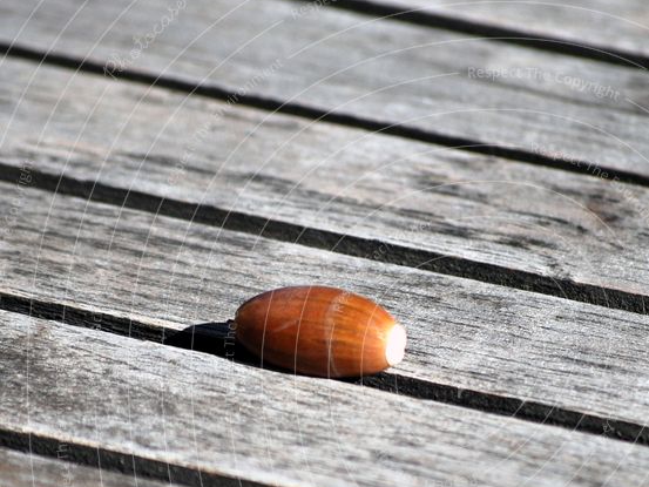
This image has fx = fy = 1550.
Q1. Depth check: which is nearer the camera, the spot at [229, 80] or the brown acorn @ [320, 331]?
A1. The brown acorn @ [320, 331], it seems.

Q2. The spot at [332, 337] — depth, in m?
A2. Roughly 0.244 metres.

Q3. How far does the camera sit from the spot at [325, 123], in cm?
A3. It's roughly 28.3 centimetres from the lens.

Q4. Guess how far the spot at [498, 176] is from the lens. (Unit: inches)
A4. Somewhere near 10.9 inches.

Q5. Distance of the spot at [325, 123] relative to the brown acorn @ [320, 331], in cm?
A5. Best guess: 5.6 centimetres.

